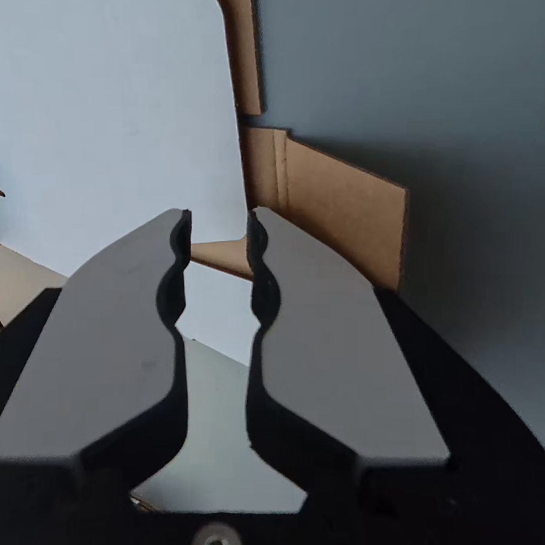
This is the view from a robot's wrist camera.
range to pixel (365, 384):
7.6 centimetres.
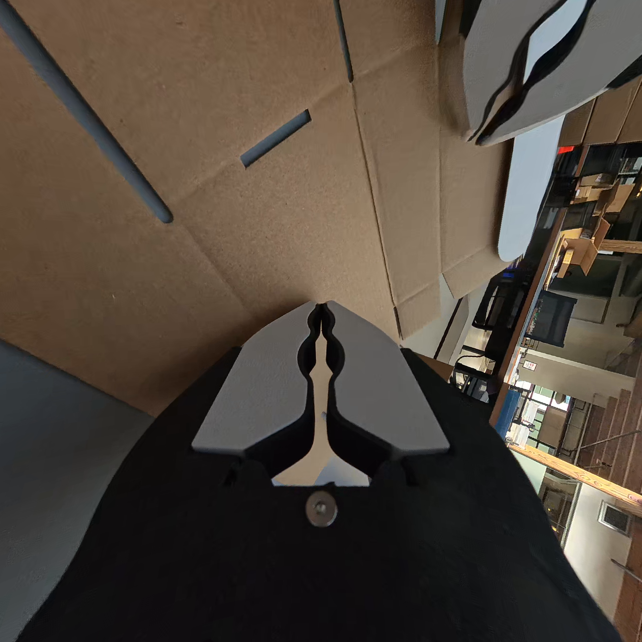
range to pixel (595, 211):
398.8 centimetres.
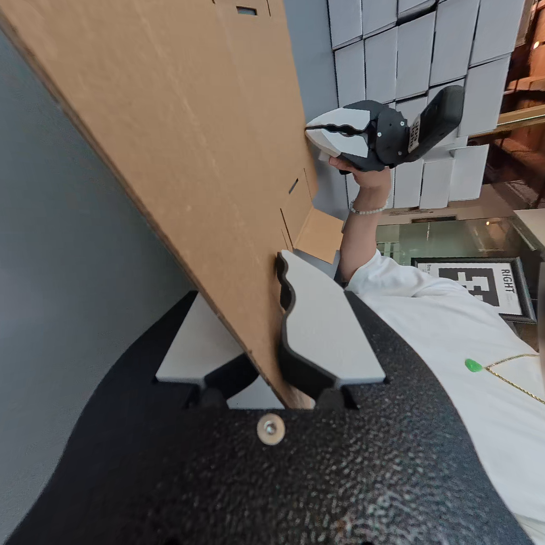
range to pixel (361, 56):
43.1 centimetres.
